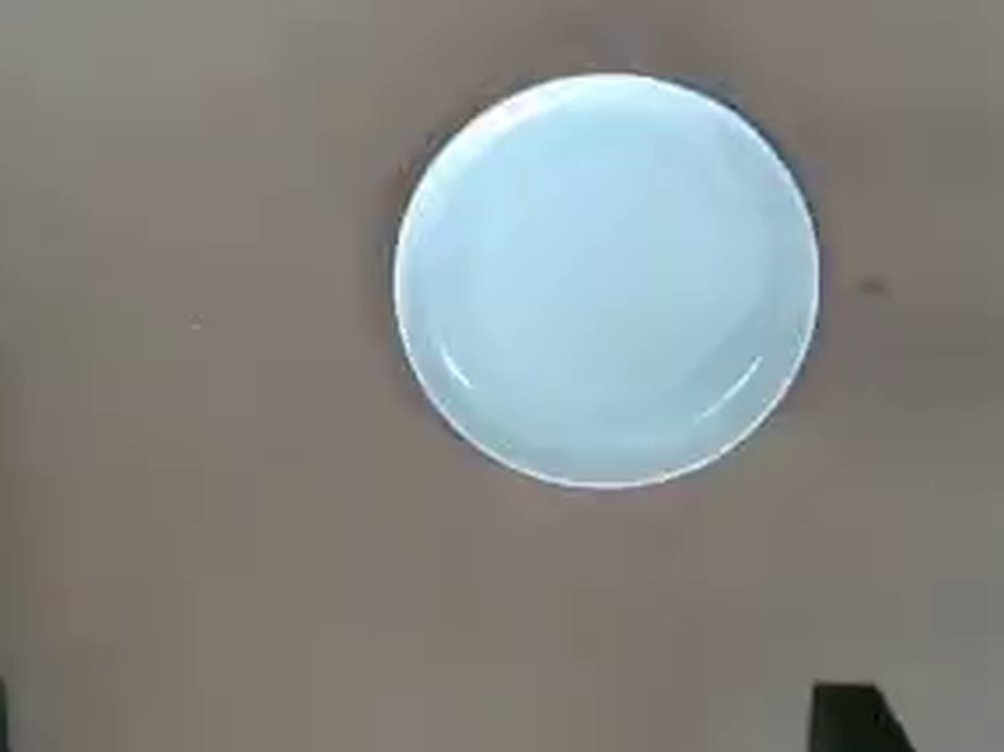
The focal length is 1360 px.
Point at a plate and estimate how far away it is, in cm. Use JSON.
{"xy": [603, 243], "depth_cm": 59.7}
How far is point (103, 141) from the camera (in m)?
0.607
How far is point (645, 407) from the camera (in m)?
0.614
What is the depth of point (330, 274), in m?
0.616
